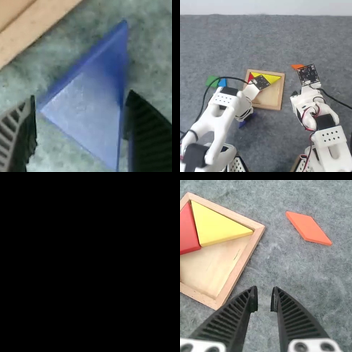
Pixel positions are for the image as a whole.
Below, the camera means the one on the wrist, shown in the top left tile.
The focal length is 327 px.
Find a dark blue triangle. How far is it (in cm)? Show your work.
Pixel: (92, 100)
Endpoints: (47, 91), (124, 96)
Span in pixels = √((124 - 47)² + (96 - 91)²) = 77 px
Actual span ≈ 2.9 cm
Depth = focal length · actual span / span in pixels = 327 · 2.9 / 77 = 12.3 cm
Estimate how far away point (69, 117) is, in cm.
12.2
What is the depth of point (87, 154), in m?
0.147
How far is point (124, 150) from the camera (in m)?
0.142
